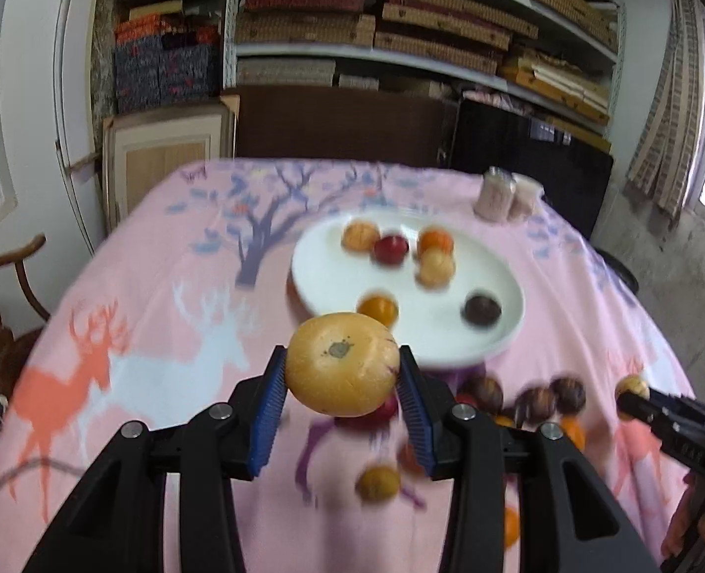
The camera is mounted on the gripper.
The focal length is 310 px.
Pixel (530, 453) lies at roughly six centimetres from the camera.
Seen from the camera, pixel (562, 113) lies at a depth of one hundred three centimetres.
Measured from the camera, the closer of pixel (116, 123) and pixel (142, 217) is pixel (142, 217).
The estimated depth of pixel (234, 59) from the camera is eighty-eight centimetres.
